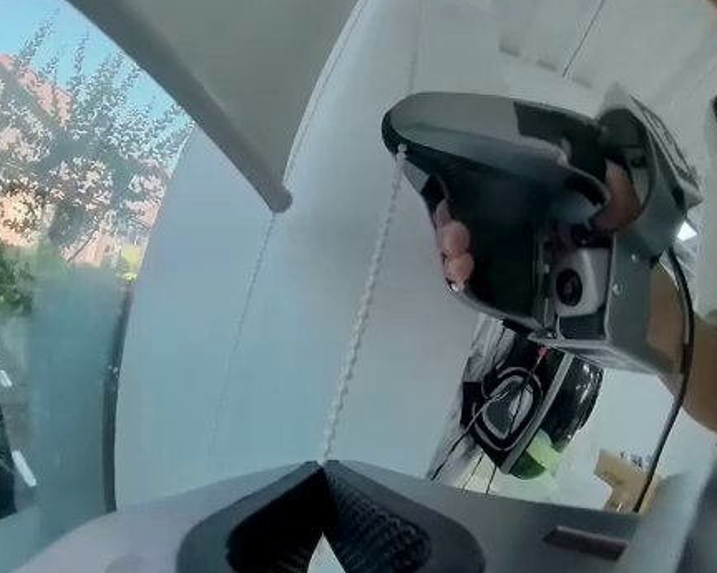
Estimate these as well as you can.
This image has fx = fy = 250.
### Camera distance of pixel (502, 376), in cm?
52.4

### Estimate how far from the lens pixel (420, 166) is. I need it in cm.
13.7

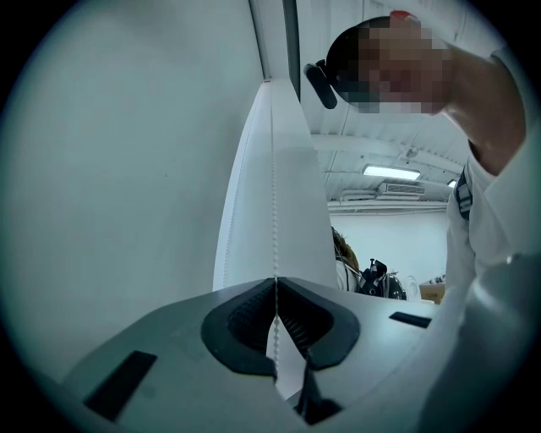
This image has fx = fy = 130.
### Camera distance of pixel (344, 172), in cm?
192.8

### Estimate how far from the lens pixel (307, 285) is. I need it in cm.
8.6

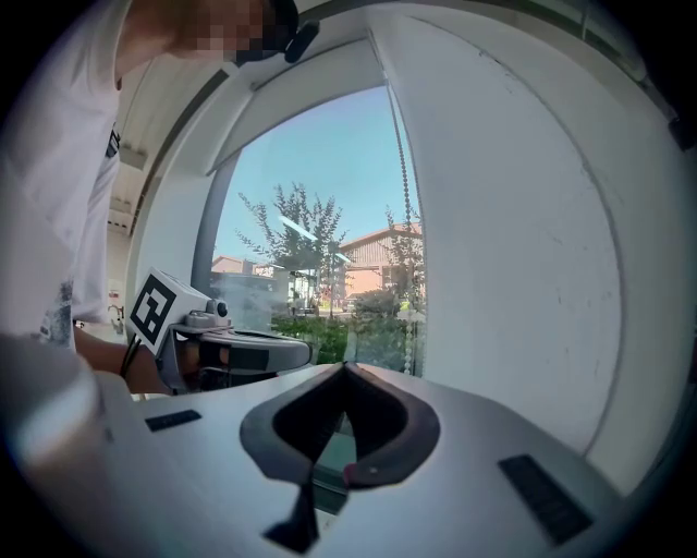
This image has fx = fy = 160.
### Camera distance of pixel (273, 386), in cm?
6.9

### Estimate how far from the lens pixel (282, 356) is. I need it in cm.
14.6

